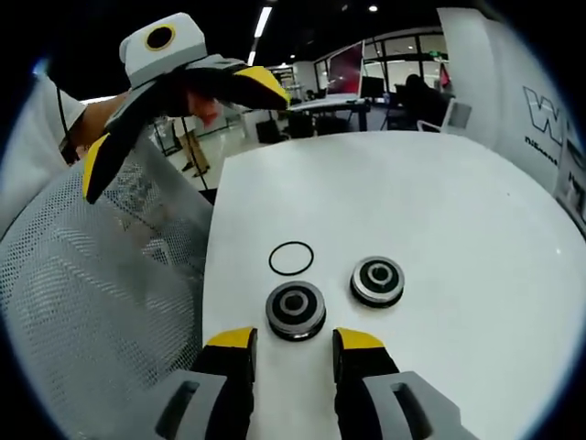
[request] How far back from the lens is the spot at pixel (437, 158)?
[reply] About 362 millimeters
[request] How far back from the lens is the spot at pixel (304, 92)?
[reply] About 3564 millimeters
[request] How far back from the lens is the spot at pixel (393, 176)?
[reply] About 296 millimeters
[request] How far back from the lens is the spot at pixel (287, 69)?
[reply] About 3491 millimeters
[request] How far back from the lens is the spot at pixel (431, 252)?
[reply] About 164 millimeters
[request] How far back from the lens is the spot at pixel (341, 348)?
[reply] About 79 millimeters
